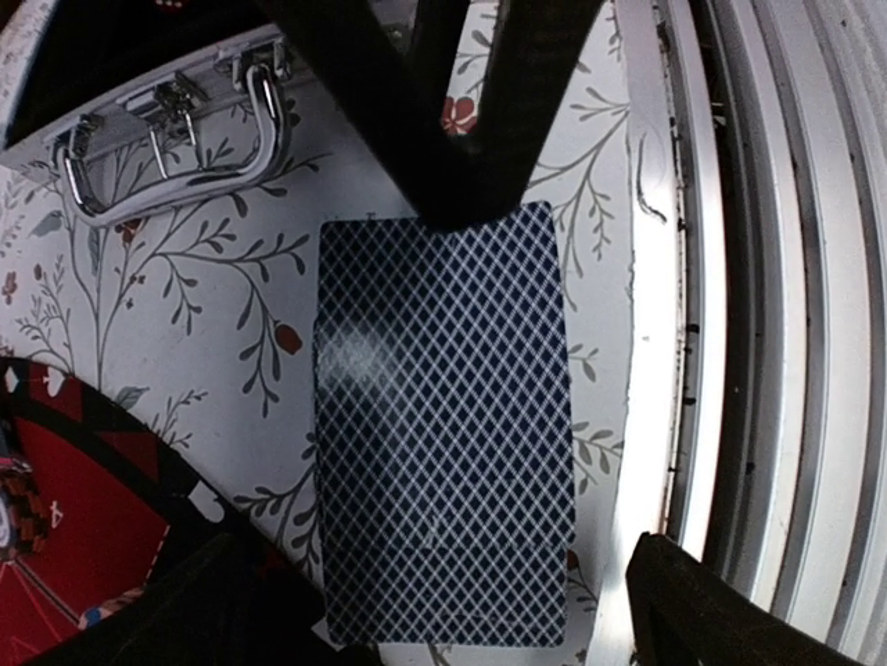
The left/right displacement of the metal handle seen at [196, 186] relative to the tool tip is 85 mm left.
The z-distance from the camera to the metal handle seen at [196, 186] is 144 mm.
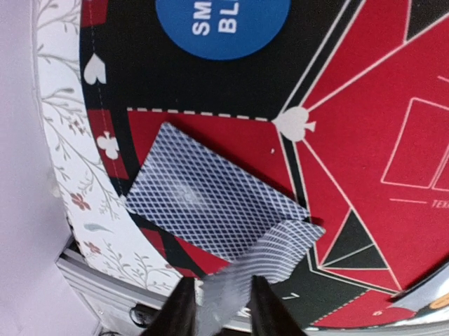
The left/right displacement of the blue button seen at [214, 29] relative to the tool tip is 3 mm left.
The z-distance from the camera to the blue button seen at [214, 29] is 77 mm.
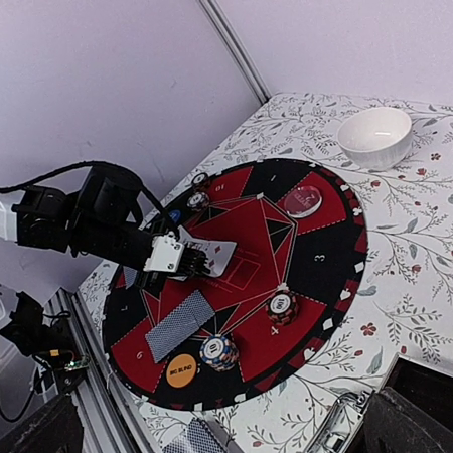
The left/right displacement of the orange big blind button seen at [182, 367] relative to the tool tip is 49 mm left.
The z-distance from the camera to the orange big blind button seen at [182, 367] is 437 mm.
